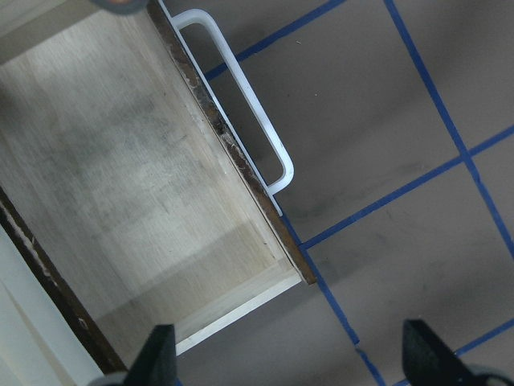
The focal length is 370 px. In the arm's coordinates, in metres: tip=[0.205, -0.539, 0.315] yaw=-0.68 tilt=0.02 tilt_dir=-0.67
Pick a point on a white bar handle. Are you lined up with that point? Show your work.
White bar handle: pixel (193, 16)
Spot straight below the gripper: (269, 242)
Error right in the picture ≈ -0.060 m
Error up in the picture ≈ 0.190 m
Picture right, in the arm's axes = (cos(yaw), sin(yaw)) = (cos(-0.68), sin(-0.68)) = (0.778, -0.629)
Picture up, in the arm's axes = (-sin(yaw), cos(yaw)) = (0.629, 0.778)
Move = error right × picture right + error up × picture up = -0.060 × (0.778, -0.629) + 0.190 × (0.629, 0.778) = (0.073, 0.186) m
New position = tip + move = (0.205, -0.539) + (0.073, 0.186) = (0.278, -0.353) m
Length of the move = √(0.073² + 0.186²) = 0.200 m
Lined up (within 0.02 m)? 0.200 ≥ 0.02, so no
